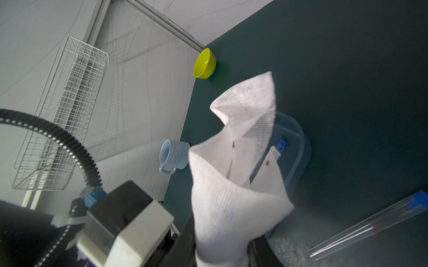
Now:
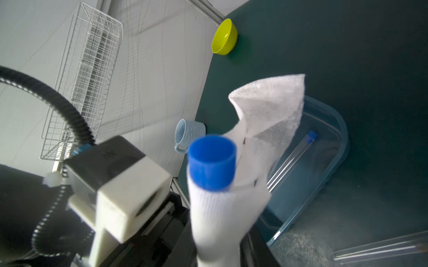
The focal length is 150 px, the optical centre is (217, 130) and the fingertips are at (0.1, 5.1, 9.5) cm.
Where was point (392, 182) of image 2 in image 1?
[346, 176]
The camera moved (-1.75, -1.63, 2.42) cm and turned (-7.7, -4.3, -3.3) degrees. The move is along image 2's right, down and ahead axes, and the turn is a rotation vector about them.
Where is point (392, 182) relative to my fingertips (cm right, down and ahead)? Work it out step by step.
Match in image 1: (346, 176)
Lens distortion: small
Corrected for the turn = (346, 176) rotated by (7.7, 4.3, 3.3) degrees = (359, 165)
Disparity in x = 359 - 392 = -33 px
Pixels from centre = 359 - 217 = 142 px
Depth = (focal length · move right - pixels from centre · move ahead) / disparity = (150 · (-1.75) - 142 · 2.42) / (-33) = (-262.5 - 343.64) / (-33) = -606.14 / (-33) = 18.4 cm
Right of the camera ≈ 21.5 cm
Down from the camera ≈ 6.0 cm
Offset = (right, down, depth) - fingertips = (21.5, 6.0, 18.4) - (0.1, 5.1, 9.5) = (21.4, 0.9, 8.9) cm
Is that point where the fingertips would close? no
